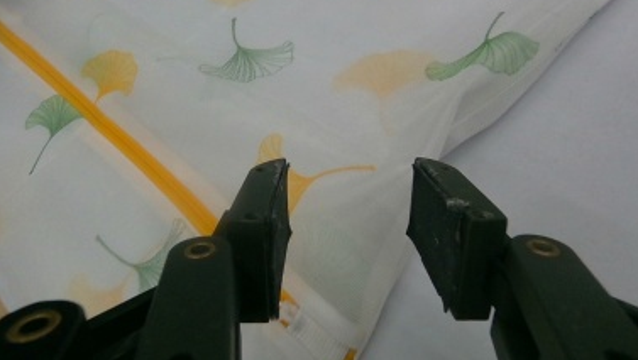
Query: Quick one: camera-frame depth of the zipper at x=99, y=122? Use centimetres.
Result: Roughly 23.2 cm
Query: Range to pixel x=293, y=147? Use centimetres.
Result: Roughly 18.8 cm
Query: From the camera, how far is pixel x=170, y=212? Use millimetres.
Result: Roughly 191 mm
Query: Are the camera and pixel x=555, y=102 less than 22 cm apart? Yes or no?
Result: Yes
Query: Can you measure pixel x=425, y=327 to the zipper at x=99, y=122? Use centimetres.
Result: Roughly 22.1 cm
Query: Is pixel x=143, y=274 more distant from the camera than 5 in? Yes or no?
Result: Yes
